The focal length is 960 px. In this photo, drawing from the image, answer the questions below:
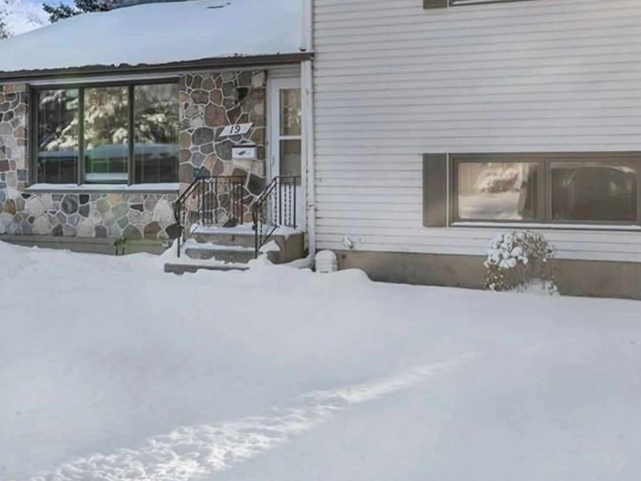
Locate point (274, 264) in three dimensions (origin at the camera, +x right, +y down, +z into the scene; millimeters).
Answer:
(-592, 274, 11874)

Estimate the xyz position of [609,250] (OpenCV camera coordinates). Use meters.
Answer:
(3.11, 0.08, 11.14)

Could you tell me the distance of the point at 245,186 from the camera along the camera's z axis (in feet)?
46.3

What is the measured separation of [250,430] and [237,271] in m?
4.98

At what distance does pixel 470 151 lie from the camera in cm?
1149

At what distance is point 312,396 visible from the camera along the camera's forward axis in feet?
24.2

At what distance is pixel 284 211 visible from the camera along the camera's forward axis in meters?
13.6

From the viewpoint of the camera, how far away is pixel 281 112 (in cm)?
1391

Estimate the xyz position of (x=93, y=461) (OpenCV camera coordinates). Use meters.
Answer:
(-1.43, 1.37, 6.02)

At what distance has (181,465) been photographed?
596 cm

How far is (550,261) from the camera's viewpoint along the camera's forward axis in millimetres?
11288

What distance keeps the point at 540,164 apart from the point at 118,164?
272 inches

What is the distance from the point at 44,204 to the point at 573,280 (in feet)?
28.1

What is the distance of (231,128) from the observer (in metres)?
14.2

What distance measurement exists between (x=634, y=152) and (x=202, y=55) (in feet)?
19.5

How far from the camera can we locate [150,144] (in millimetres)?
14989
